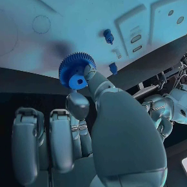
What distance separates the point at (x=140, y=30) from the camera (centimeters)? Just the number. 13.7
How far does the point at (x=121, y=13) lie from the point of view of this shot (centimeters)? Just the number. 10.8
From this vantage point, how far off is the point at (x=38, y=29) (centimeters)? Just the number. 8.7
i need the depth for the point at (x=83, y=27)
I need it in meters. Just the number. 0.114
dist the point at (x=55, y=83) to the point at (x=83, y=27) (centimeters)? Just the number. 14.8
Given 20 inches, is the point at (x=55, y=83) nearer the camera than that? Yep.
